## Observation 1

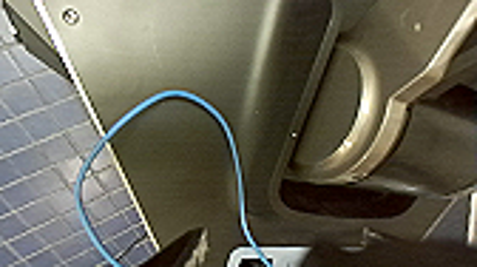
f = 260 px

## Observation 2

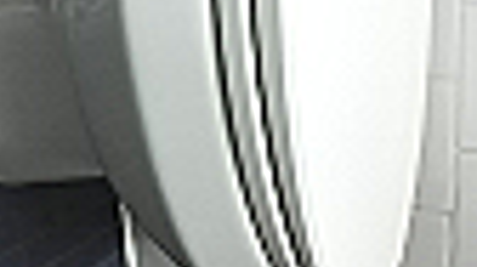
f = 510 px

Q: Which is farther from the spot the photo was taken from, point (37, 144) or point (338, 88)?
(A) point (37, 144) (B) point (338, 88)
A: (A) point (37, 144)
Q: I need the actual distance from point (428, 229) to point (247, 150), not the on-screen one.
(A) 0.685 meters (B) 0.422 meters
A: (B) 0.422 meters
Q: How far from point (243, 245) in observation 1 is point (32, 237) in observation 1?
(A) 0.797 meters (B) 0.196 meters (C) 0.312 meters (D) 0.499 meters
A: (D) 0.499 meters
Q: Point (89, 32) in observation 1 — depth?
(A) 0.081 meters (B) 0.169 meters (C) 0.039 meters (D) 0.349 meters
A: (B) 0.169 meters
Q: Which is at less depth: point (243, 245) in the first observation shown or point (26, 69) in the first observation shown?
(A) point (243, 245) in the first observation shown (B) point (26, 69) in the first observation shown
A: (A) point (243, 245) in the first observation shown
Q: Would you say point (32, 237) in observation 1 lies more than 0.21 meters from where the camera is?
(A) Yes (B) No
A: (A) Yes
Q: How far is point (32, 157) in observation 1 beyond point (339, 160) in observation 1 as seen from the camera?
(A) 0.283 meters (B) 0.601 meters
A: (A) 0.283 meters
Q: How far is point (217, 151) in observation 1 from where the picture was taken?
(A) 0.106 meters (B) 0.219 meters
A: (B) 0.219 meters
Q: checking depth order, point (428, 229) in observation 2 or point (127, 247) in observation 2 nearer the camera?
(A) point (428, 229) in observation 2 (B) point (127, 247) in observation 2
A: (A) point (428, 229) in observation 2
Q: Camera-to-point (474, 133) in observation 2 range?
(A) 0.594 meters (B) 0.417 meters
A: (A) 0.594 meters
